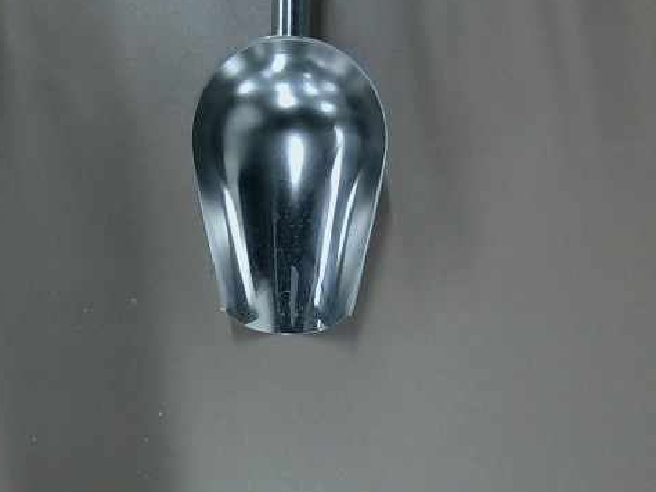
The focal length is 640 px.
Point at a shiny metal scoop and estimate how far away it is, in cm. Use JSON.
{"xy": [291, 117], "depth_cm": 31.0}
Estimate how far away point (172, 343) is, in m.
0.35
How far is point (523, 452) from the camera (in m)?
0.36
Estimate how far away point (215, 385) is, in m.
0.35
